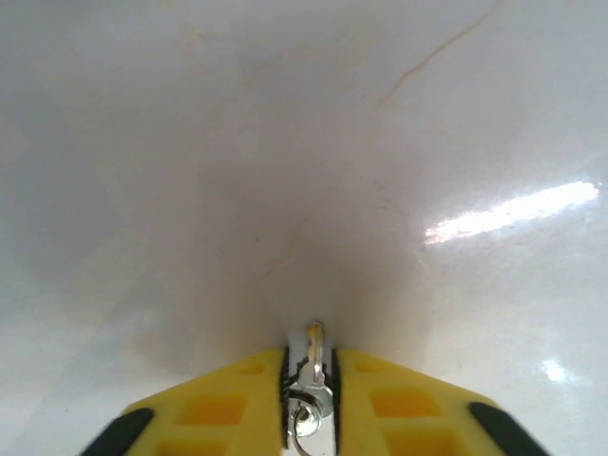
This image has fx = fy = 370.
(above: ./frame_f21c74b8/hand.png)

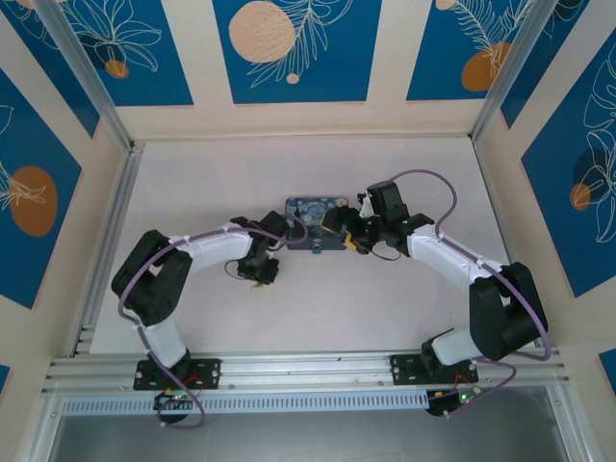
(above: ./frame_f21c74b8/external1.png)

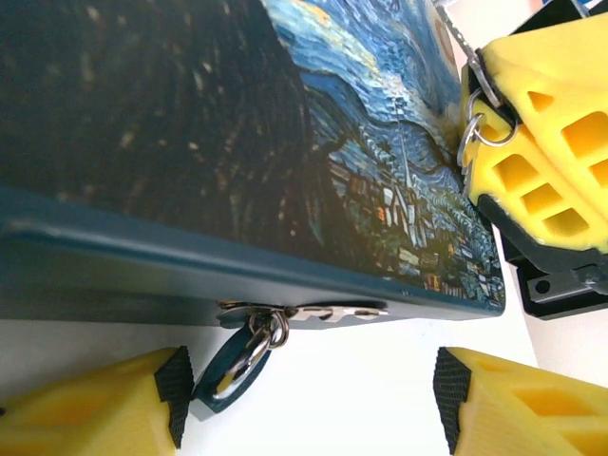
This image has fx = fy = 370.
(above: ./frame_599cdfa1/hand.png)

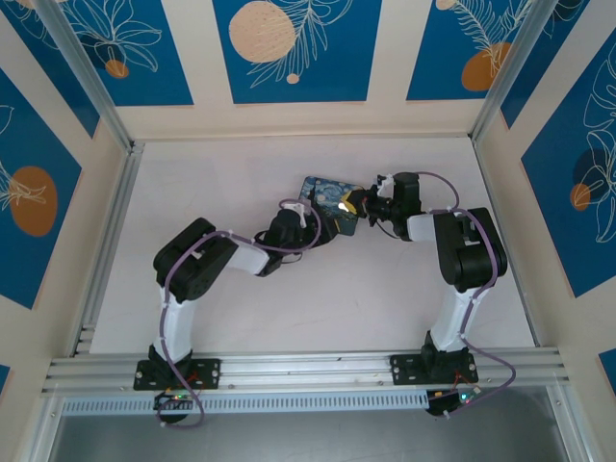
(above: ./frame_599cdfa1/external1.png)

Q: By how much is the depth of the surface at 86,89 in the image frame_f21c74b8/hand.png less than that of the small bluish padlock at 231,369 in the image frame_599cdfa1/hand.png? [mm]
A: 23 millimetres
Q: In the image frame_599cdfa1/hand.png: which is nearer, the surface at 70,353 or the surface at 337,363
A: The surface at 70,353
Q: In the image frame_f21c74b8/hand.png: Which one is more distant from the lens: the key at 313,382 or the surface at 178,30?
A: The key at 313,382
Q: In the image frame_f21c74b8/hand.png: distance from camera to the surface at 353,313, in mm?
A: 85 millimetres
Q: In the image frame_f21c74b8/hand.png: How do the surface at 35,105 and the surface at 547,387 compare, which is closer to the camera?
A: The surface at 35,105
